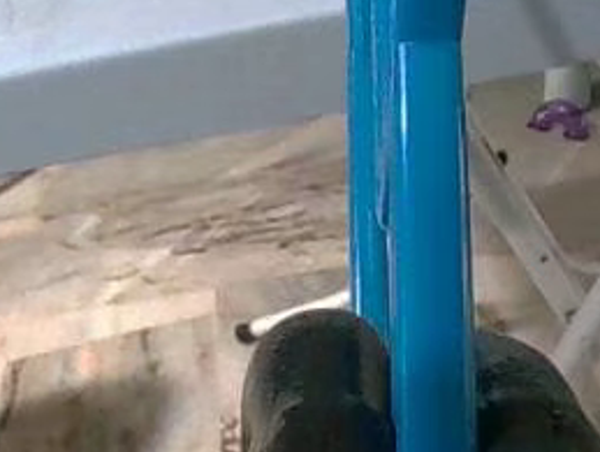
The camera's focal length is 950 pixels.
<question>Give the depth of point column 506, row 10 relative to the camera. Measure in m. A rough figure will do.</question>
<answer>Approximately 0.35 metres</answer>
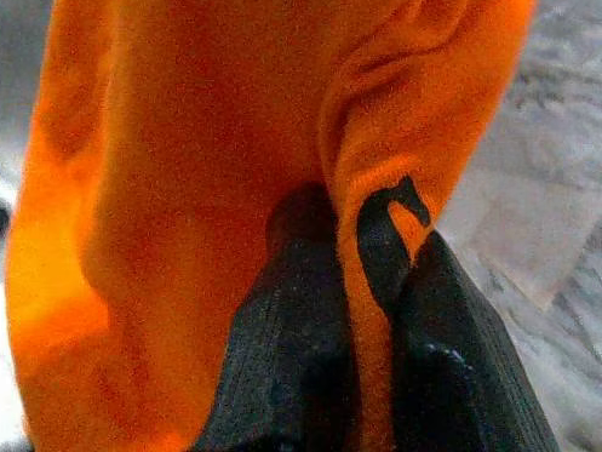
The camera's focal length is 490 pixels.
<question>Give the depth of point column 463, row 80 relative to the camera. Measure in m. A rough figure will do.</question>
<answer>Approximately 0.07 metres</answer>
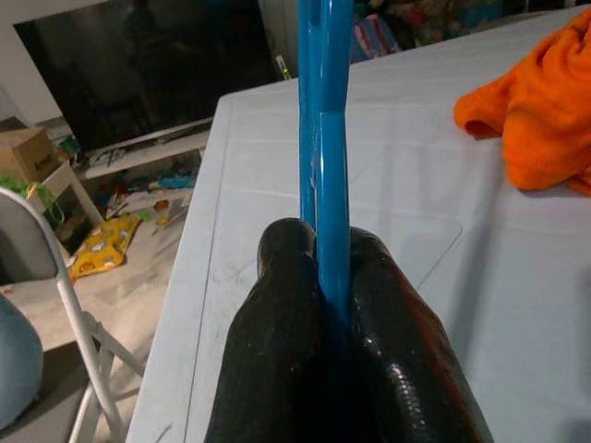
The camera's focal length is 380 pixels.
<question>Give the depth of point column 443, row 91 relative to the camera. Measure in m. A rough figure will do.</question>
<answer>Approximately 0.46 metres</answer>
